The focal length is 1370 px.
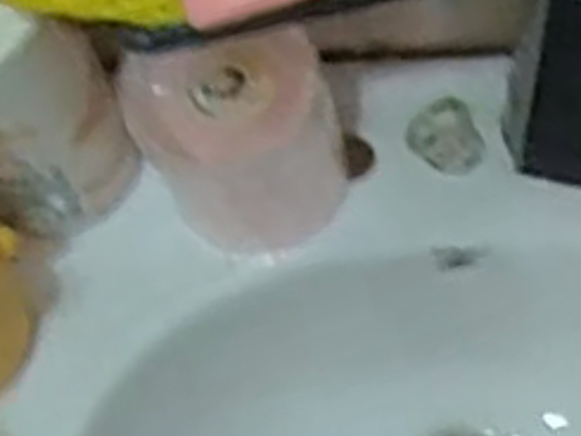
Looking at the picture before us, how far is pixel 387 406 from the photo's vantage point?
2.412 feet

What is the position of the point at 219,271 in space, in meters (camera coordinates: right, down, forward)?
(-0.036, 0.027, 0.694)

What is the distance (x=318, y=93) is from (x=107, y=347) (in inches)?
6.76

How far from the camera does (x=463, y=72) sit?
65.7 centimetres

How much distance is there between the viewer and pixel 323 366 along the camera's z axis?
0.73 meters

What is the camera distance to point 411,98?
2.162 feet

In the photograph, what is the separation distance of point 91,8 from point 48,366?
0.815 feet

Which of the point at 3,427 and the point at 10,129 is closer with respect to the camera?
the point at 10,129

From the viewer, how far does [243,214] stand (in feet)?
1.92

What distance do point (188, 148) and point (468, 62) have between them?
6.41 inches

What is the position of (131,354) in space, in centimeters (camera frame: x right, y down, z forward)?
(-7.7, 6.6, 66.6)

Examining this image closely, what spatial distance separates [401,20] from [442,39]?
21mm

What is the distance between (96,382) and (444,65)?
0.23 meters

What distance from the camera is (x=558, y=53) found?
0.54 m

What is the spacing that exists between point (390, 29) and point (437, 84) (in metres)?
0.04

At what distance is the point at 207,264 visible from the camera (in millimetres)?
692

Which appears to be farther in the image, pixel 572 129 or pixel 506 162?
pixel 506 162

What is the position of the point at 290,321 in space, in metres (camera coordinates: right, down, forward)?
(0.000, 0.054, 0.719)

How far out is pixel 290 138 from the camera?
1.882 ft

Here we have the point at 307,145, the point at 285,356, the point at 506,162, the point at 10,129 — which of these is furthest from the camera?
the point at 285,356

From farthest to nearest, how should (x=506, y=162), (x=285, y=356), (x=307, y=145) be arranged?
1. (x=285, y=356)
2. (x=506, y=162)
3. (x=307, y=145)

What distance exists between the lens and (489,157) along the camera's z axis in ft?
2.12

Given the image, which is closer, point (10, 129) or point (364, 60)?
point (10, 129)
